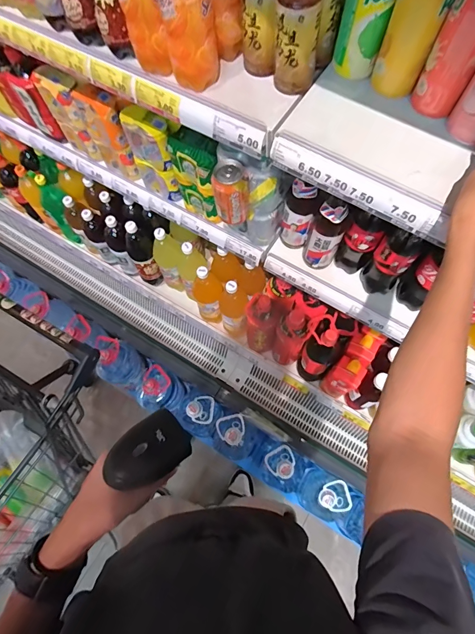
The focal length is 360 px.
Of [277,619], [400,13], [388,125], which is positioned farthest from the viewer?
[388,125]

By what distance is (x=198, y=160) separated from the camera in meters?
0.692

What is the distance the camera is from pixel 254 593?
28.6 centimetres

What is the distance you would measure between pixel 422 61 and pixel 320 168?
0.599ft

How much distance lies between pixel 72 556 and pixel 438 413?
15.92 inches

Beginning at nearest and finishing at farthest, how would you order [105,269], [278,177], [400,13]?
[400,13] < [278,177] < [105,269]

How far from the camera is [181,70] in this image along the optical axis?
0.531m

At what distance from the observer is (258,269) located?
3.302 ft

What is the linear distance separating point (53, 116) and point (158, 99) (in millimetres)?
436

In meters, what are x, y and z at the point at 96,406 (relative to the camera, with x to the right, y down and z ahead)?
(-0.601, 0.382, 1.528)

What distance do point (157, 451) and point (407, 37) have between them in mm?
582

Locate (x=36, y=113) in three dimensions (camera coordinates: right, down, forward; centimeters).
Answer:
(-48.5, -49.2, 88.8)

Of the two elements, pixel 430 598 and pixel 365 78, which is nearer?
pixel 430 598

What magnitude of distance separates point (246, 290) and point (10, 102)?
769 mm

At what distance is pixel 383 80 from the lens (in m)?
0.507

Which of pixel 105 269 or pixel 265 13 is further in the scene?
pixel 105 269

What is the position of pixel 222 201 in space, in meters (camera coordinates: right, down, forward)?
(-0.026, -0.209, 0.653)

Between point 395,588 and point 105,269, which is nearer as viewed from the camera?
point 395,588

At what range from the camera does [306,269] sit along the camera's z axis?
2.639 feet

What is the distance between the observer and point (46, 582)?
0.364m

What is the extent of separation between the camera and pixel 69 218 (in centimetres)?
116.7

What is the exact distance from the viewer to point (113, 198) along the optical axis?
1.142 metres

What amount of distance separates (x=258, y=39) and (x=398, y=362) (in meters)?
0.484
